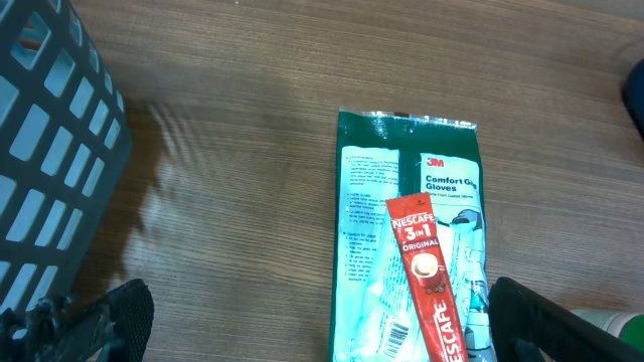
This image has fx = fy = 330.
distance from camera to the spot at pixel <304, 44> ... 33.9 cm
can see the sachet ... yep
pixel of the packet ... <367, 231>
the spot at pixel <143, 110> vs the spot at pixel <410, 311> farther ... the spot at pixel <143, 110>
farther from lens, the small barcode or the spot at pixel <602, 186> ... the spot at pixel <602, 186>
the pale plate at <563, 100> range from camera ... pale plate not visible
